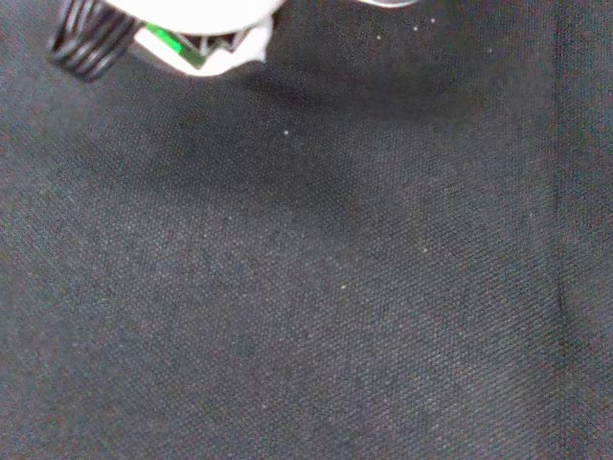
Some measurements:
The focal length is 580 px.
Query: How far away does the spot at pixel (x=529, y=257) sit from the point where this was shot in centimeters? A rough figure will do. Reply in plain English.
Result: The spot at pixel (x=529, y=257) is at a depth of 12 cm.
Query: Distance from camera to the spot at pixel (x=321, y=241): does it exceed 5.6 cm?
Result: Yep
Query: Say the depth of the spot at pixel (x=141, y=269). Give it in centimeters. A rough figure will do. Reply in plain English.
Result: In camera coordinates, the spot at pixel (x=141, y=269) has a depth of 12 cm.
